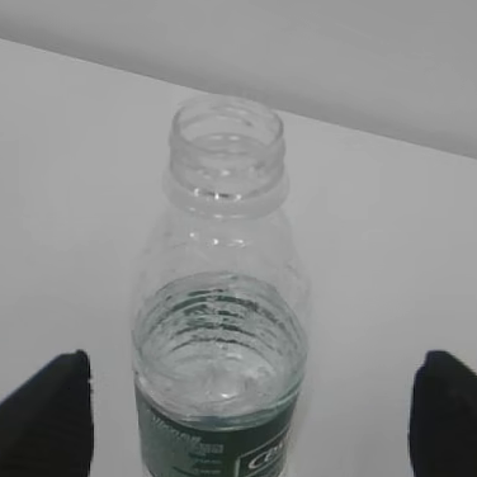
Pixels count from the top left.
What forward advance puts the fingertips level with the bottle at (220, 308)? Still 0.069 meters.
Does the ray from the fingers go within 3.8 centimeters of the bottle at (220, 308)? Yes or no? yes
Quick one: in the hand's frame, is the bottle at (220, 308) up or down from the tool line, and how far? Move the gripper 0.026 meters down.
